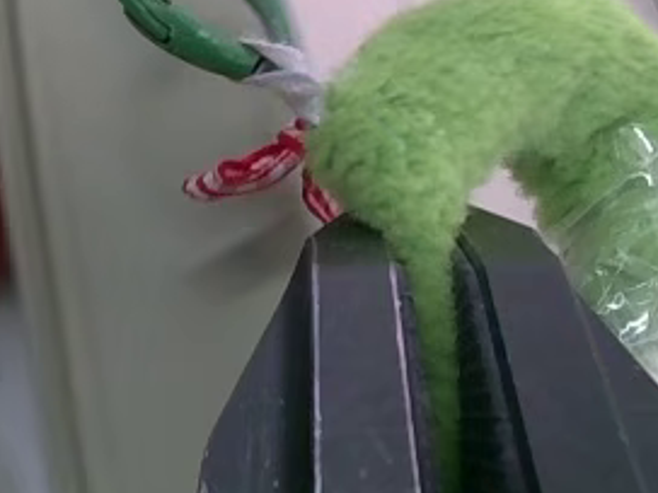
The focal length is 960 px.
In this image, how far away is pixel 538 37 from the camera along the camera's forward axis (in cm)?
10.1

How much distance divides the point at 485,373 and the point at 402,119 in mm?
29

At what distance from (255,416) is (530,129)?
0.049m

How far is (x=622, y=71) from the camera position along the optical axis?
0.106 metres

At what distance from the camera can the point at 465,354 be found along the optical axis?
75mm

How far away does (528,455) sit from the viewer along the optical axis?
0.063 metres

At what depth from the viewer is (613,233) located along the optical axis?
0.348 feet

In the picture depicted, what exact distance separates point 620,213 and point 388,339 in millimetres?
47

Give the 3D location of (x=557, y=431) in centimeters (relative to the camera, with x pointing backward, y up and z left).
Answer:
(-6.4, -1.2, -1.5)

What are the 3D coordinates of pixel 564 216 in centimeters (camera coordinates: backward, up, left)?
(-10.8, 0.3, -2.6)

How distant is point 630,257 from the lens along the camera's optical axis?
106 millimetres

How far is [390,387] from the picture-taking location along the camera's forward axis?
0.066 meters

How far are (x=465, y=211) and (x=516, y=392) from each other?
2.6cm

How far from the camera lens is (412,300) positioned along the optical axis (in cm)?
8.0

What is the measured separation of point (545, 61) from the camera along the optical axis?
10.1 centimetres

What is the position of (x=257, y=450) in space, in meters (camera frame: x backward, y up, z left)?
(-0.064, -0.013, 0.005)
